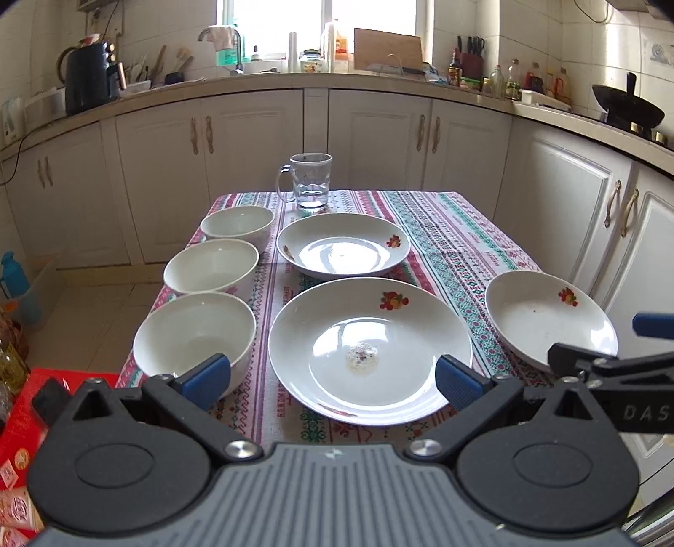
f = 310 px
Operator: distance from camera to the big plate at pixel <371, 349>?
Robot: Approximately 30.1cm.
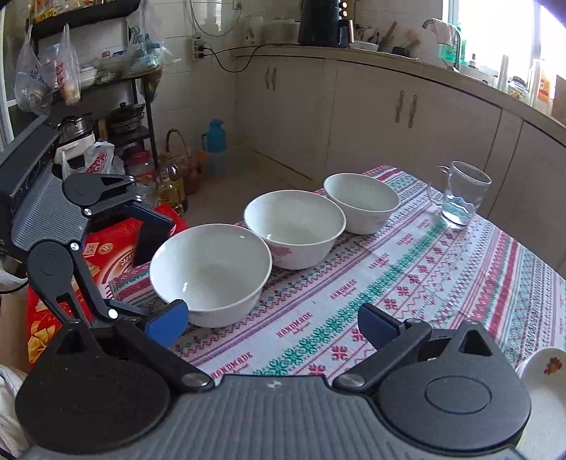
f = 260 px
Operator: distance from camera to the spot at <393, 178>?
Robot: Approximately 51.2cm.
